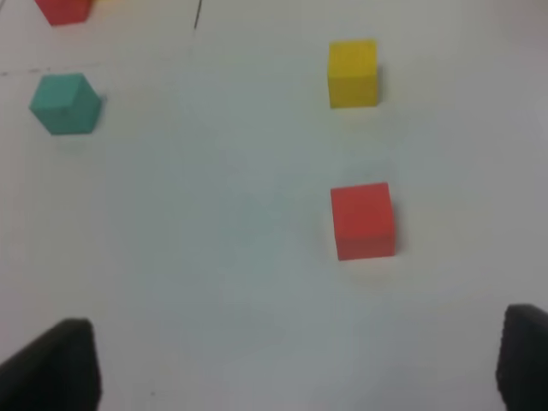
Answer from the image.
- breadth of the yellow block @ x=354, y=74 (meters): 0.039
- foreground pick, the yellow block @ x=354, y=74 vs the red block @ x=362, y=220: red block
